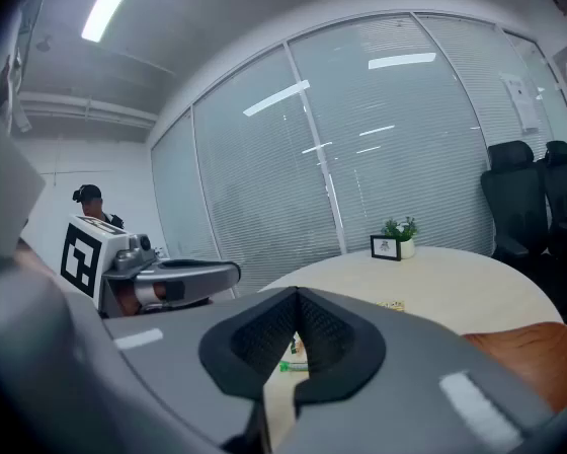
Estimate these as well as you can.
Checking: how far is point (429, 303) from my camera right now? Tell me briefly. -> In this image, the depth of point (429, 303) is roughly 28 centimeters.
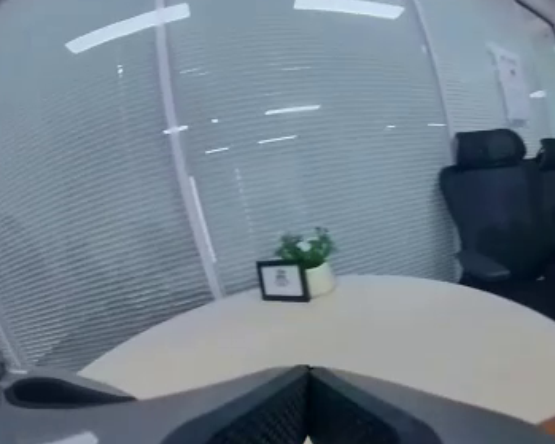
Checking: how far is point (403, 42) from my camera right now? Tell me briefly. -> In this image, the depth of point (403, 42) is roughly 83 centimeters.
